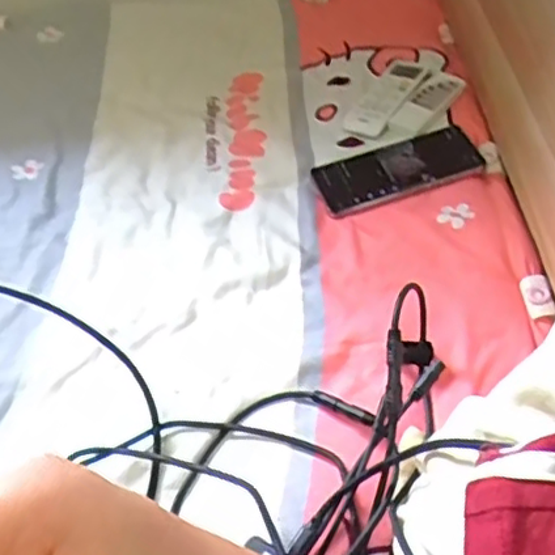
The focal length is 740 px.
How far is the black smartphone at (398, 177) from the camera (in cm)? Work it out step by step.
Edges: (320, 195), (474, 146)
Actual size across the view ≈ 16.4 cm
Size in the image = √((474 - 320)² + (195 - 146)²) = 162 px
Depth = focal length · actual size / size in the image = 740 · 16.4 / 162 = 74.9 cm
